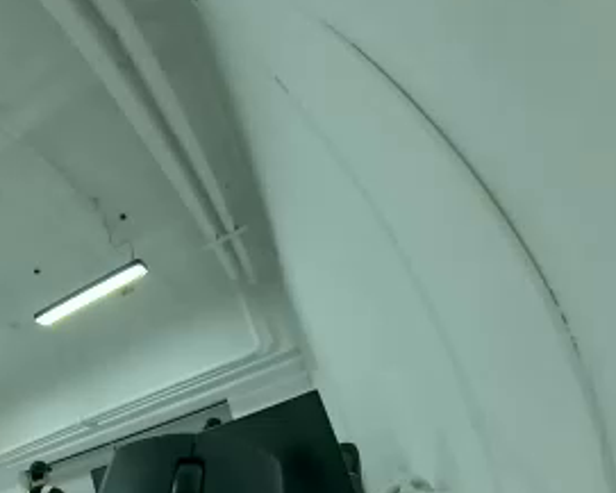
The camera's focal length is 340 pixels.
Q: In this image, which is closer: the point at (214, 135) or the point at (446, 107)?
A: The point at (446, 107)
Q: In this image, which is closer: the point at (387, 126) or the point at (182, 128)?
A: The point at (387, 126)
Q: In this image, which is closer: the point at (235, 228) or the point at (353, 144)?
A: The point at (353, 144)
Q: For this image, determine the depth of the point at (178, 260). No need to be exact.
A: 11 feet
